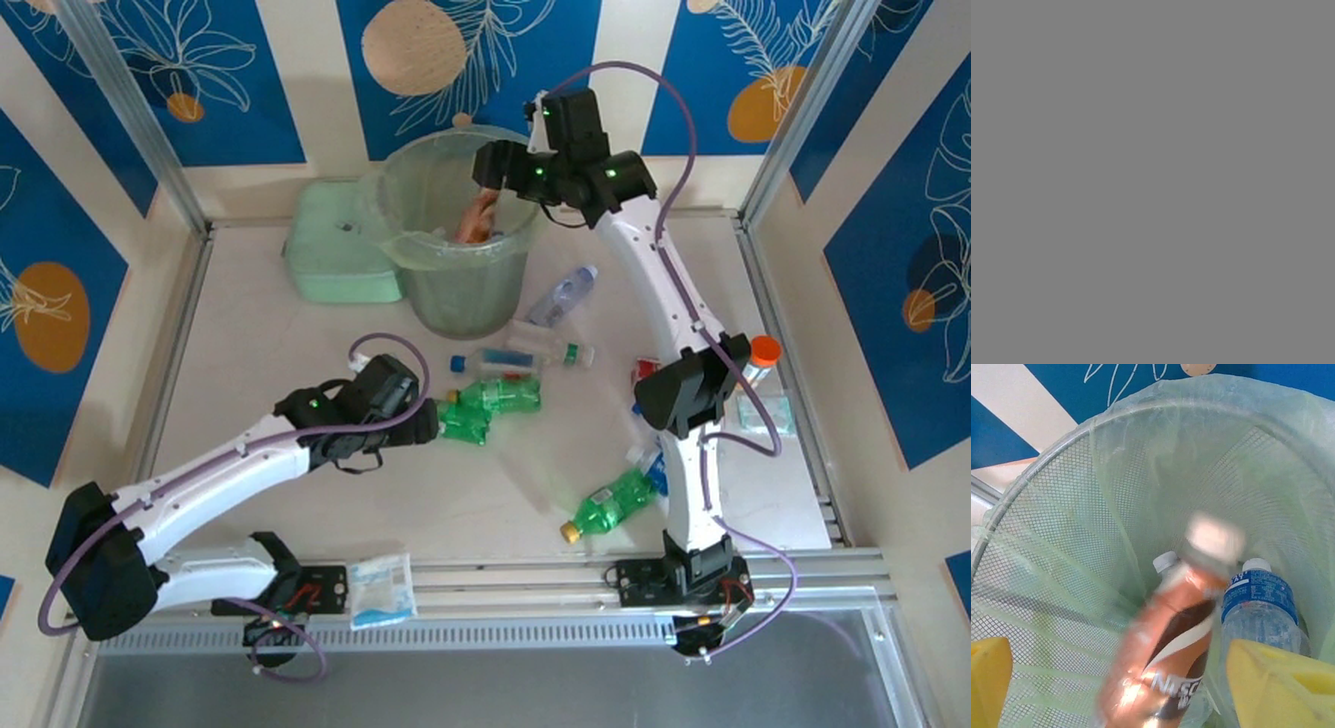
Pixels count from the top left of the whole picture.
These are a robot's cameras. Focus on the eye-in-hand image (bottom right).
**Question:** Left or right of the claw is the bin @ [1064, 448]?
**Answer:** left

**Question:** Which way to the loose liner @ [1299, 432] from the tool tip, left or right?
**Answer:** right

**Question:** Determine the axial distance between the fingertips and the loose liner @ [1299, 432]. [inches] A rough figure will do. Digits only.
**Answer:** 3

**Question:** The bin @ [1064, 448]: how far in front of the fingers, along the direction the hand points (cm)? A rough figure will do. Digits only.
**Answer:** 18

